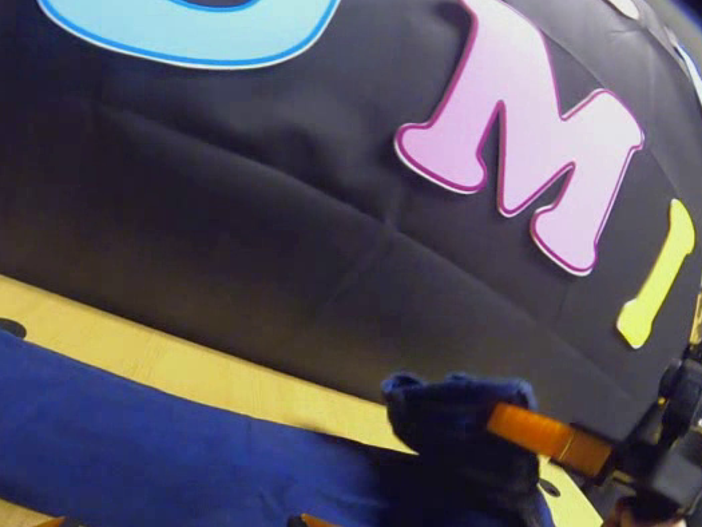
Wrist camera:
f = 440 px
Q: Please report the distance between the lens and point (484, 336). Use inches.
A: The camera is 23.1 in from point (484, 336).
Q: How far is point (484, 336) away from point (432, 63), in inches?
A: 15.6 in
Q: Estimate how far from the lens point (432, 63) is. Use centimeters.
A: 41.3 cm or so.
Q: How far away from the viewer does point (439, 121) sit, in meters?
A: 0.436 m.
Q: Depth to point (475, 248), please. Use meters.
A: 0.515 m or so.
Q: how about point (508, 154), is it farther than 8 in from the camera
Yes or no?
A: yes
